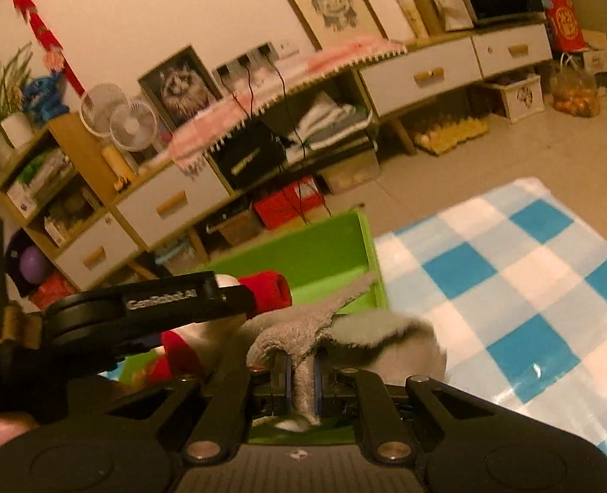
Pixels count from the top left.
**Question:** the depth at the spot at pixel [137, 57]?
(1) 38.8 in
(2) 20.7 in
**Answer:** (1)

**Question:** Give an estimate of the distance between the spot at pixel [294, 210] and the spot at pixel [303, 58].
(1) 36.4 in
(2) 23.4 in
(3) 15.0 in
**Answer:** (2)

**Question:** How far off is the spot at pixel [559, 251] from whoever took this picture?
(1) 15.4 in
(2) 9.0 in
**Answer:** (2)

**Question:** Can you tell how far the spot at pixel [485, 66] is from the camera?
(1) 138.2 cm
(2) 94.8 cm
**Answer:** (2)

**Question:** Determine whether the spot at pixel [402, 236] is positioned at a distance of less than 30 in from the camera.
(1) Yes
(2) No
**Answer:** (1)

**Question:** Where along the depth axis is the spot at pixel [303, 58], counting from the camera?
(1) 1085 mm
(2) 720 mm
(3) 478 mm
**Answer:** (1)

